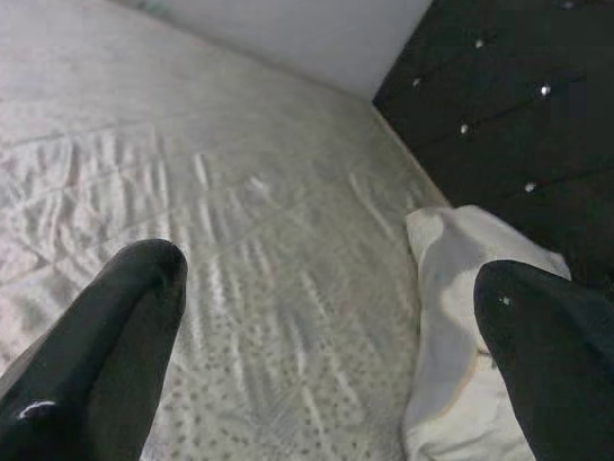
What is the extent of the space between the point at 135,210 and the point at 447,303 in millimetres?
439

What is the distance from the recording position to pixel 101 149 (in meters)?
0.660

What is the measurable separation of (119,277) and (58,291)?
44.4cm

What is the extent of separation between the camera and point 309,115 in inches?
45.23

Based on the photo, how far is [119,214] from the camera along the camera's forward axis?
58.2 cm

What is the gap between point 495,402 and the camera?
492 millimetres

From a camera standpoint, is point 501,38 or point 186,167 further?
point 501,38

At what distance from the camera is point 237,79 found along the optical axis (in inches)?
42.84

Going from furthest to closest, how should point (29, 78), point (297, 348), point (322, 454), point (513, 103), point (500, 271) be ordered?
point (513, 103) → point (29, 78) → point (297, 348) → point (322, 454) → point (500, 271)

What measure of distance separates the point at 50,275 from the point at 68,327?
1.529ft

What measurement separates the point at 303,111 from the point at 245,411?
0.849 meters

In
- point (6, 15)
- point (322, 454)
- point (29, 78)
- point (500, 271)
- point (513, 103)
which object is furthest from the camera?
point (513, 103)

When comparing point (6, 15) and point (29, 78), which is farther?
point (6, 15)

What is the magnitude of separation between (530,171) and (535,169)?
1.2 centimetres

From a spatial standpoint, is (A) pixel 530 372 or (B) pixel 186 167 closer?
(A) pixel 530 372

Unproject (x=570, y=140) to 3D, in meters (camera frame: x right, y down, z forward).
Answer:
(0.557, -0.190, 0.970)

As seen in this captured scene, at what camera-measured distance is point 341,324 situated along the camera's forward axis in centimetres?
64.0

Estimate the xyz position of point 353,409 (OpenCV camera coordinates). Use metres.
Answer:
(0.055, 0.214, 0.536)

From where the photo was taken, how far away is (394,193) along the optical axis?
1068 mm

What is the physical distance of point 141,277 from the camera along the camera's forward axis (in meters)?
0.080

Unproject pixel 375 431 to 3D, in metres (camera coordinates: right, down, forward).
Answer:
(0.081, 0.236, 0.528)

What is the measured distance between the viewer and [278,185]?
32.78 inches

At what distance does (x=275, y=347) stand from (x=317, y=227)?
295 mm
